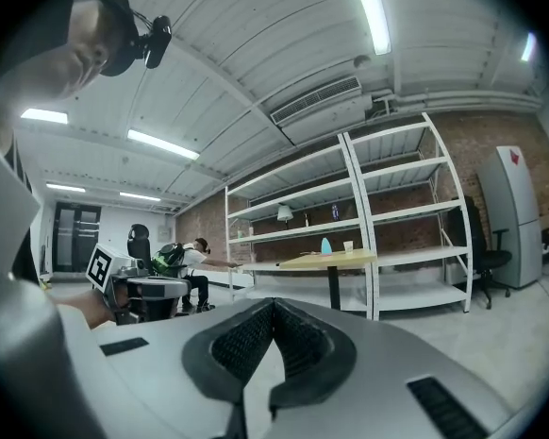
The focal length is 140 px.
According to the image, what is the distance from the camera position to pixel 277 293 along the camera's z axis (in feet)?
6.207

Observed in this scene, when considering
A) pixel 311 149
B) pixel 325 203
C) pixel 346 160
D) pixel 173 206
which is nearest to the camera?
pixel 346 160

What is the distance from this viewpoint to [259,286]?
2.305 m

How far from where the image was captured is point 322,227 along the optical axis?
1395 millimetres

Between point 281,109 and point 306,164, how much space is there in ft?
2.827

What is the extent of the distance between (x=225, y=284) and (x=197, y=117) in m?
3.340

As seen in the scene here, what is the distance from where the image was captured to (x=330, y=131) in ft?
6.534

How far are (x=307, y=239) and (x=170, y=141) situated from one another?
2.589m

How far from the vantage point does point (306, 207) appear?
2.186 metres

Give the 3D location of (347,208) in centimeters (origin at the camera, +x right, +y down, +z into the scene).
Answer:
(101.4, -16.4, 185.4)

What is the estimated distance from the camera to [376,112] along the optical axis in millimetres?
1577

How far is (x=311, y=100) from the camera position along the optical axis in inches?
60.08

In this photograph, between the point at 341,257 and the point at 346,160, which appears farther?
the point at 346,160

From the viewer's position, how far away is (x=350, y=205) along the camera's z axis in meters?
1.835

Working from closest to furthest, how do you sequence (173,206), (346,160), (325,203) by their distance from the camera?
1. (346,160)
2. (325,203)
3. (173,206)

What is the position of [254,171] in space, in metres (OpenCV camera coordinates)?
(-0.442, -1.053, 3.030)

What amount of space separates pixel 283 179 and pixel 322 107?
1.174m

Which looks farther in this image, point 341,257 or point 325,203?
point 325,203

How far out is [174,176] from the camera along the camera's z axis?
3.169 metres

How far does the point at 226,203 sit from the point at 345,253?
6.517 feet

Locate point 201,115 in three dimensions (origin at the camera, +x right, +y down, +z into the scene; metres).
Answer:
(-1.092, -1.572, 1.759)

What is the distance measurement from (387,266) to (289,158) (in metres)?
2.335

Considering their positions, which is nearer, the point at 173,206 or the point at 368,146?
the point at 368,146
